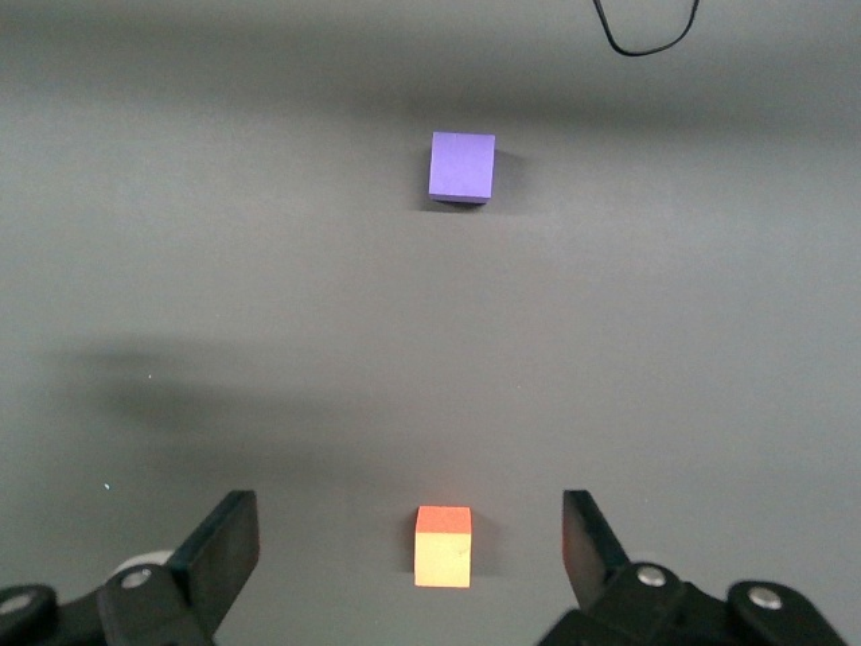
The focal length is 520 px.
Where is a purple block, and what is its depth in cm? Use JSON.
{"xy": [462, 158], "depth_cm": 50.8}
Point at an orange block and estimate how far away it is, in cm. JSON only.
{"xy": [444, 528], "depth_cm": 56.7}
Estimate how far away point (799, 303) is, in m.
0.569
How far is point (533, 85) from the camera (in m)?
0.553
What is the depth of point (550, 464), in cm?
60.4
